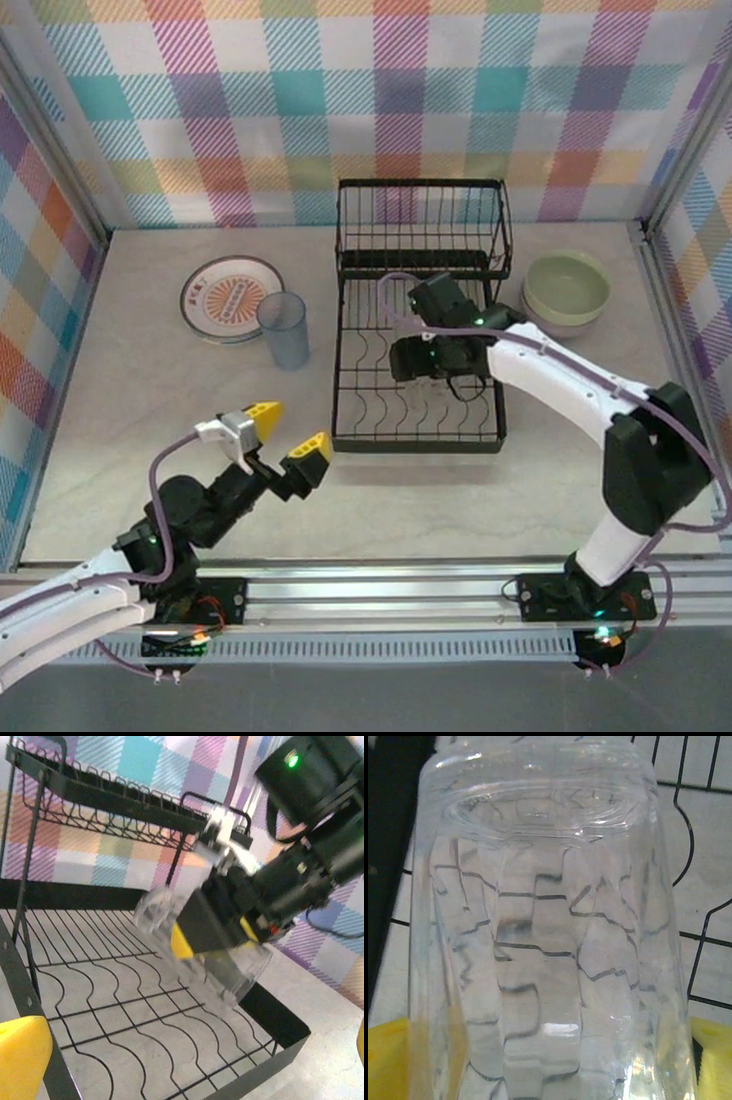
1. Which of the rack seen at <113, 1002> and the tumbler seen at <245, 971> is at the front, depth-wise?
tumbler
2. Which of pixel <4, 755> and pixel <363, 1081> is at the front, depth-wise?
pixel <363, 1081>
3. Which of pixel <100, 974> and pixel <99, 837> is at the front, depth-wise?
pixel <100, 974>
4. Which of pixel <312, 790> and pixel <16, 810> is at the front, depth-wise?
pixel <312, 790>
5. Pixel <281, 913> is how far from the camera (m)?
0.264
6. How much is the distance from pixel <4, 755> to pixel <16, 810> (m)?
0.089
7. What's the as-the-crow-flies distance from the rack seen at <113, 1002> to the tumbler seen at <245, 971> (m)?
0.199
